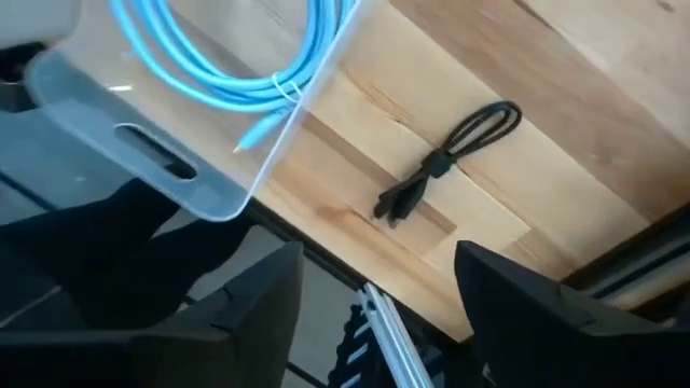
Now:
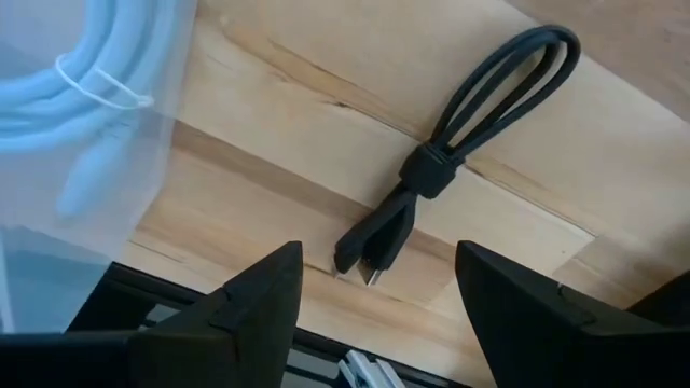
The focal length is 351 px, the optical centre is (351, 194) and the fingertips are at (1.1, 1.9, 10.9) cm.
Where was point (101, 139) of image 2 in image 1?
[273, 114]
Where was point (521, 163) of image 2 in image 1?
[488, 170]
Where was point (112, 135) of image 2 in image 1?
[280, 113]
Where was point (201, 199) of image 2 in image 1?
[306, 159]
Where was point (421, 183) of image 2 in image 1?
[432, 169]
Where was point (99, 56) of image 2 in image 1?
[295, 76]
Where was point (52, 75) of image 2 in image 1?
[269, 80]
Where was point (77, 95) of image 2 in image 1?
[276, 91]
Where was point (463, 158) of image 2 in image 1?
[455, 160]
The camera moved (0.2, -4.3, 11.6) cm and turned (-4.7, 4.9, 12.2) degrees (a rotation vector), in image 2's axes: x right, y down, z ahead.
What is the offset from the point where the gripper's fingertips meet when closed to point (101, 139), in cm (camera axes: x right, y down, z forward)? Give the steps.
Same point in image 1: (273, 114)
Lens distortion: small
Without the rotation = (273, 114) rotated by (4.7, -4.9, -12.2) degrees = (220, 103)
Parallax in x = 220 - 101 = 119 px
Pixels from centre = 220 - 351 = -131 px
Depth = (focal length * move right - pixels from centre * move ahead) / parallax = (351 * 0.2 - (-131) * 11.6) / 119 = (70.2 - (-1519.6)) / 119 = 1589.8 / 119 = 13.4 cm
Right of the camera ~ -9.7 cm
Down from the camera ~ -2.1 cm
Offset = (right, down, depth) - fingertips = (-9.7, -2.1, 13.4) - (1.1, 1.9, 10.9) = (-10.8, -4.0, 2.5) cm
If I closed now, would that point be between the fingertips? no
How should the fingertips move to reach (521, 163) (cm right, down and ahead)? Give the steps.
Same point in image 1: (488, 170)
Lens distortion: small
Without the rotation = (488, 170) rotated by (4.7, -4.9, -12.2) degrees = (445, 117)
Parallax in x = 445 - 521 = -76 px
Pixels from centre = 445 - 351 = 94 px
Depth = (focal length * move right - pixels from centre * move ahead) / parallax = (351 * 0.2 - 94 * 11.6) / (-76) = (70.2 - 1090.4) / (-76) = -1020.2 / (-76) = 13.4 cm
Right of the camera = (x - centre x) * depth / focal length = (521 - 351) * 13.4 / 351 = 6.5 cm
Down from the camera = (y - centre y) * depth / focal length = (163 - 194) * 13.4 / 351 = -1.2 cm
Offset = (right, down, depth) - fingertips = (6.5, -1.2, 13.4) - (1.1, 1.9, 10.9) = (5.4, -3.1, 2.5) cm
If I closed now, would that point be between the fingertips? no
